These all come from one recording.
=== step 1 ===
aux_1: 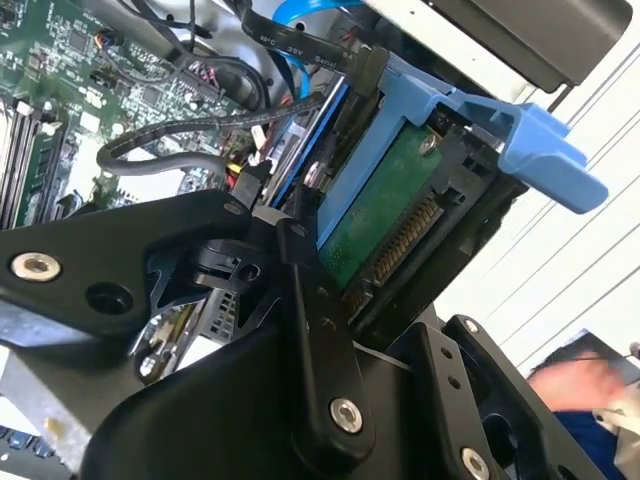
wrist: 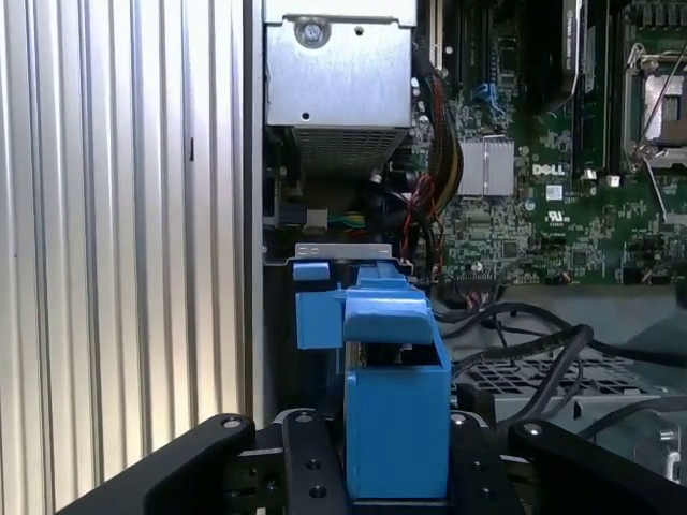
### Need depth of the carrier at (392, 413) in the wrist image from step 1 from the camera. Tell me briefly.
It's 96 mm away.

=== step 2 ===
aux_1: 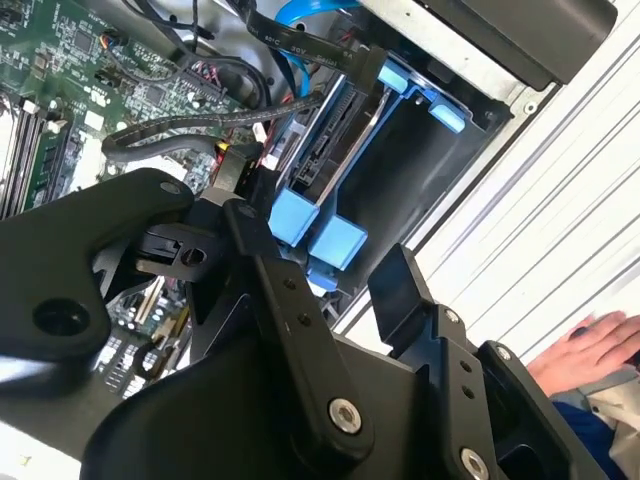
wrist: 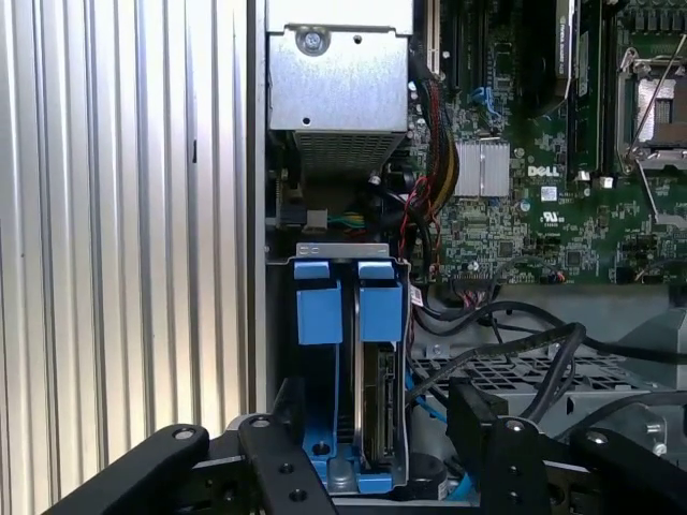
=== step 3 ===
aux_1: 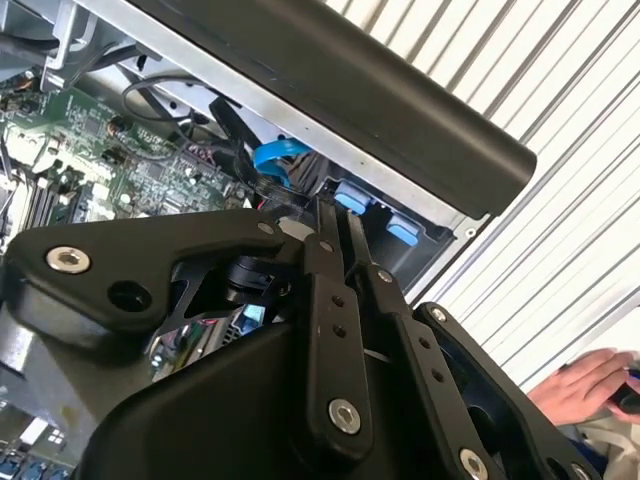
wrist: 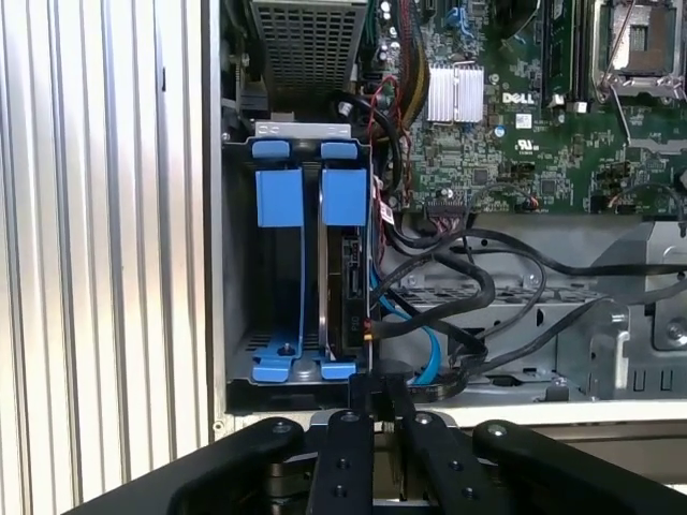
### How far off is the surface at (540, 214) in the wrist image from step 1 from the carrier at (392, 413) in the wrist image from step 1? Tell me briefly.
Straight line: 291 mm.

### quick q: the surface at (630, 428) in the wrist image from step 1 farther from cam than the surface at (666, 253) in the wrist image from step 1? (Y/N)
N

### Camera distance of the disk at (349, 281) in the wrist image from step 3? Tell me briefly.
204 mm or so.

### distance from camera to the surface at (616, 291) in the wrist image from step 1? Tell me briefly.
356 mm from the camera.

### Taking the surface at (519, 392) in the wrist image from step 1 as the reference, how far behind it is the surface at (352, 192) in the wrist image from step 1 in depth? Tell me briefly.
That's about 52 mm.

